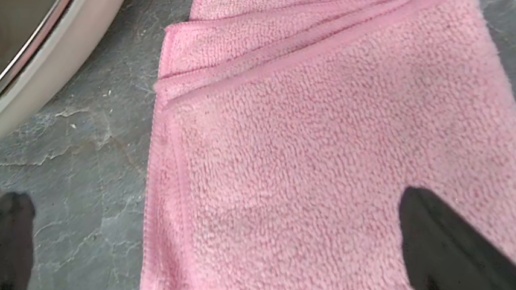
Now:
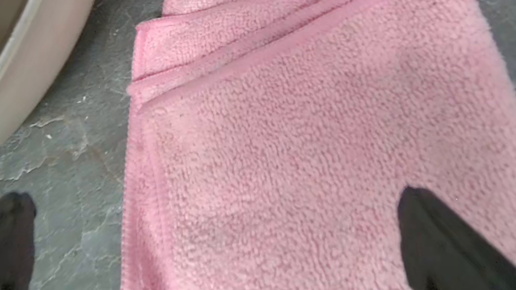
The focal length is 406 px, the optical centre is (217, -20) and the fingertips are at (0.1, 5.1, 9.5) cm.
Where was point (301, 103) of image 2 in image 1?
[320, 109]
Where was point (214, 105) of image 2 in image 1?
[239, 105]
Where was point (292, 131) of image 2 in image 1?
[310, 135]
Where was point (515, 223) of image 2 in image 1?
[514, 230]
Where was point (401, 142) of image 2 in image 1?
[412, 151]
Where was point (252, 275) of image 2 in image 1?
[268, 263]
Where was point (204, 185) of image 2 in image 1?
[225, 179]
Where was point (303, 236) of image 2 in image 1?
[318, 231]
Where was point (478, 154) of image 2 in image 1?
[483, 166]
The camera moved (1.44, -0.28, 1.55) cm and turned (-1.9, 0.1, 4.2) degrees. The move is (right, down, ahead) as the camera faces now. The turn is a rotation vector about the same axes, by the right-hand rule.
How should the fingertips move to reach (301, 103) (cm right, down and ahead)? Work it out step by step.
Match in image 1: (320, 109)
Lens distortion: small
Without the rotation = (320, 109) rotated by (1.9, -0.1, -4.2) degrees = (327, 87)
Parallax in x = 327 − 301 = 26 px
Pixels from centre = 327 − 217 = 110 px
Depth = (focal length × move right − pixels from centre × move ahead) ÷ parallax = (406 × 1.44 − 110 × 1.55) ÷ 26 = (584.64 − 170.5) ÷ 26 = 414.14 ÷ 26 = 15.9 cm
Right of the camera ≈ 3.3 cm
Down from the camera ≈ 4.5 cm
Offset = (right, down, depth) − fingertips = (3.3, 4.5, 15.9) − (0.1, 5.1, 9.5) = (3.2, -0.6, 6.4) cm
Is that point where the fingertips would close? no
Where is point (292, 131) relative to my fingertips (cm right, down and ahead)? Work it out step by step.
Match in image 1: (310, 135)
Lens distortion: small
Without the rotation = (310, 135) rotated by (1.9, -0.1, -4.2) degrees = (319, 113)
Parallax in x = 319 − 292 = 27 px
Pixels from centre = 319 − 217 = 102 px
Depth = (focal length × move right − pixels from centre × move ahead) ÷ parallax = (406 × 1.44 − 102 × 1.55) ÷ 27 = (584.64 − 158.1) ÷ 27 = 426.54 ÷ 27 = 15.8 cm
Right of the camera ≈ 2.9 cm
Down from the camera ≈ 5.5 cm
Offset = (right, down, depth) − fingertips = (2.9, 5.5, 15.8) − (0.1, 5.1, 9.5) = (2.8, 0.4, 6.3) cm
Is that point where the fingertips would close? no
